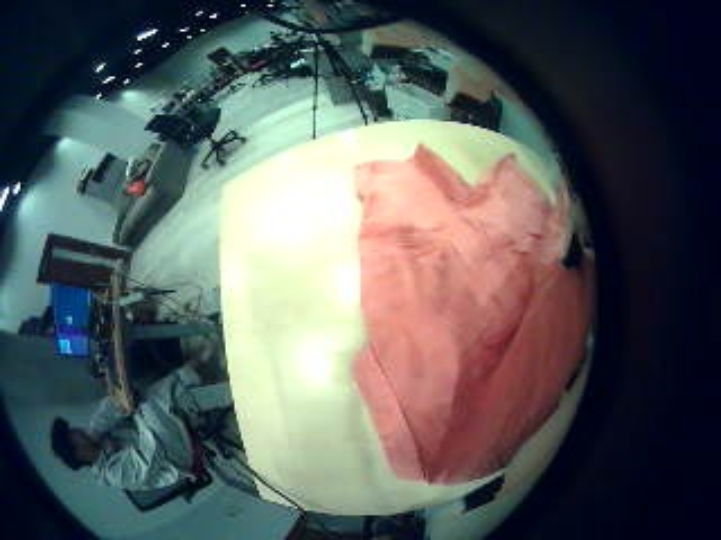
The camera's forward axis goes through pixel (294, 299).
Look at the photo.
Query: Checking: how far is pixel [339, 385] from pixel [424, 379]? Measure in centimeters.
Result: 10.9
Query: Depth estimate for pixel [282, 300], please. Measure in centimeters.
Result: 25.4
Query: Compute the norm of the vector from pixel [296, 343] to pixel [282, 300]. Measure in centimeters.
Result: 6.7
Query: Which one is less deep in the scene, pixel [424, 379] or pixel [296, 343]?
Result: pixel [424, 379]
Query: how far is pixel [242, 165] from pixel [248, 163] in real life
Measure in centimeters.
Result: 10.1
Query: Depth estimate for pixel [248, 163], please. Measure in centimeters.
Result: 143.3
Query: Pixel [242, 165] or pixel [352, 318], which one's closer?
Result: pixel [352, 318]
